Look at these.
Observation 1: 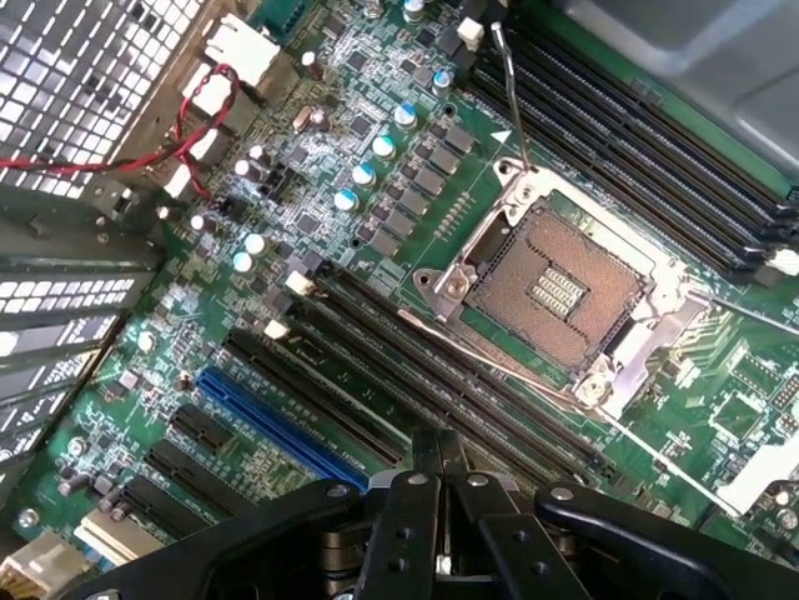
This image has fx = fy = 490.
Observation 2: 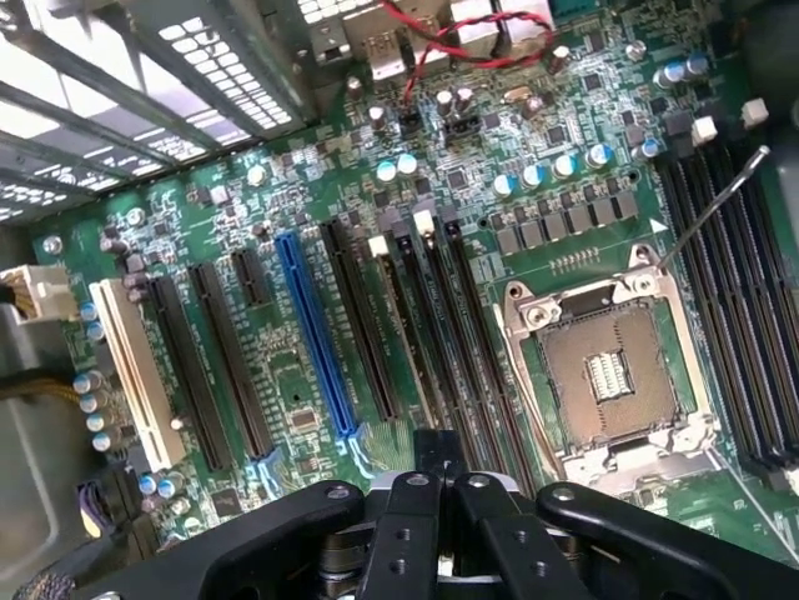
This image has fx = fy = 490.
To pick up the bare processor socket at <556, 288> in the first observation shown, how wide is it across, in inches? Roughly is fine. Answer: 2 inches
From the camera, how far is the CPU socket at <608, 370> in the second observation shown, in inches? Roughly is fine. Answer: 8 inches
